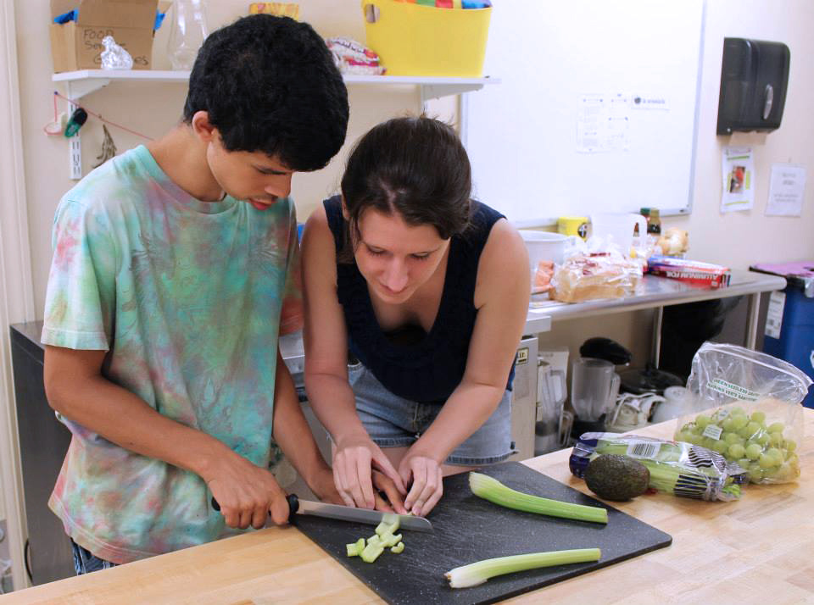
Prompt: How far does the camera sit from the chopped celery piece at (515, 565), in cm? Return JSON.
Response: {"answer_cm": 167}

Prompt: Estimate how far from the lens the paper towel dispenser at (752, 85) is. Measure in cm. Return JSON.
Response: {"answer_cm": 409}

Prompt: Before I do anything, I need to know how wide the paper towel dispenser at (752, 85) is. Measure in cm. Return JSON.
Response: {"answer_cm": 30}

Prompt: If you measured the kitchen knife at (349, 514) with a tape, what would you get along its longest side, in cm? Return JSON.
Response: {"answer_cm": 32}

